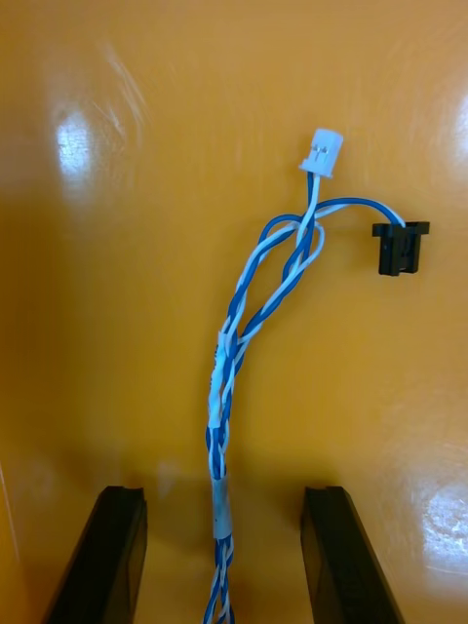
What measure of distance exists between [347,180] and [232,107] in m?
0.029

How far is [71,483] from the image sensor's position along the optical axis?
0.361 feet

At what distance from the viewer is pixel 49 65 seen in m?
0.083

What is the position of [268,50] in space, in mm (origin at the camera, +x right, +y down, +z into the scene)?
(9, -53, 77)

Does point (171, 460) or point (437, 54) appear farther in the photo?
point (171, 460)

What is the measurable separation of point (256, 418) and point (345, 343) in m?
0.029

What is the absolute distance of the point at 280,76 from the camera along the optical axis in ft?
0.255

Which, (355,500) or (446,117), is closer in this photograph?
(446,117)

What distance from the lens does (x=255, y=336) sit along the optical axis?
0.303 ft

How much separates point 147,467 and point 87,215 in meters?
0.068

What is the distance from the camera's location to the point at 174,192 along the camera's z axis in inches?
3.39

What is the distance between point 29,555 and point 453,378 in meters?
0.133

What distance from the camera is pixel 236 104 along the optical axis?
0.080 meters

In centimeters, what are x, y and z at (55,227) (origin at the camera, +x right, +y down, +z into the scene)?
(-4.1, -2.0, 9.2)

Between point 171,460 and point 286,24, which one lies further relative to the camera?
point 171,460

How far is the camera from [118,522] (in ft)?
0.286

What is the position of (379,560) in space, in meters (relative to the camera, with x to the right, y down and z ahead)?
(0.042, 0.068, 0.104)

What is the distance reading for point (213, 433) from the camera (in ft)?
0.303

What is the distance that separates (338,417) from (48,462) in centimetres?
8.2

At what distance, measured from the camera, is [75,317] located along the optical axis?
97mm
